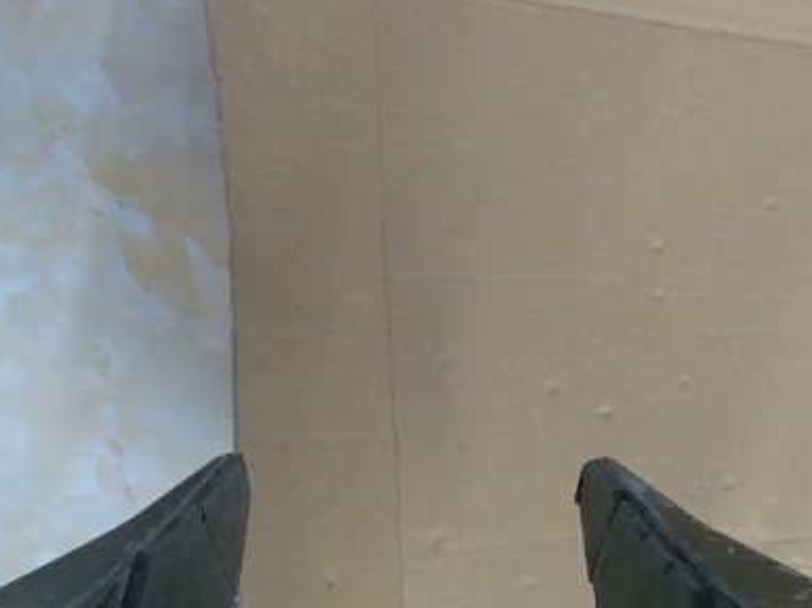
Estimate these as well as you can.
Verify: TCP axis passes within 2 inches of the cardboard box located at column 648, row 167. No
